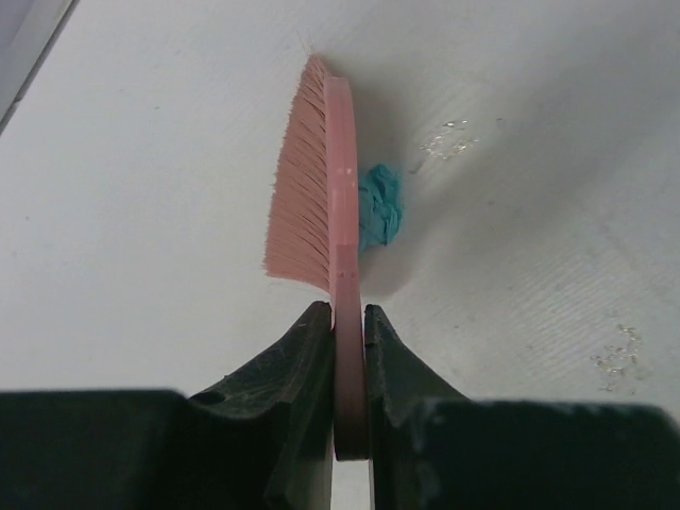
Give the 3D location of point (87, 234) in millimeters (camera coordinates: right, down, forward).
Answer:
(-172, -14, 322)

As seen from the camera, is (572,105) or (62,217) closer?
(572,105)

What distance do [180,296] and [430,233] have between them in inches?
6.78

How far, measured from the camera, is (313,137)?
0.797 ft

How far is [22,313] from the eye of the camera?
0.36 m

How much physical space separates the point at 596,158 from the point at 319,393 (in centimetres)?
18.8

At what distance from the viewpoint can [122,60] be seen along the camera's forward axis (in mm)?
279

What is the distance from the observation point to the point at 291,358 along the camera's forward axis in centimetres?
9.6

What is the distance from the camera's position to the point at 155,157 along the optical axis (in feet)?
0.95

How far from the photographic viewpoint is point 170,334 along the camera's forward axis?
0.32 m

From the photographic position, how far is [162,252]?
305 millimetres

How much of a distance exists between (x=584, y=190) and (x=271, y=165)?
165 millimetres

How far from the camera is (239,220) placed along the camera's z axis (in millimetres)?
280

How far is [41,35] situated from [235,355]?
23.3cm

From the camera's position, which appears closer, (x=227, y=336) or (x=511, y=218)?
(x=511, y=218)

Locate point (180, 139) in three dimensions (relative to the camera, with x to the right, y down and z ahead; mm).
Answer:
(-95, -69, 280)

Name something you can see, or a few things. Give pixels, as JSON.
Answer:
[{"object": "pink brush", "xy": [317, 181]}]

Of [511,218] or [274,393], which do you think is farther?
[511,218]
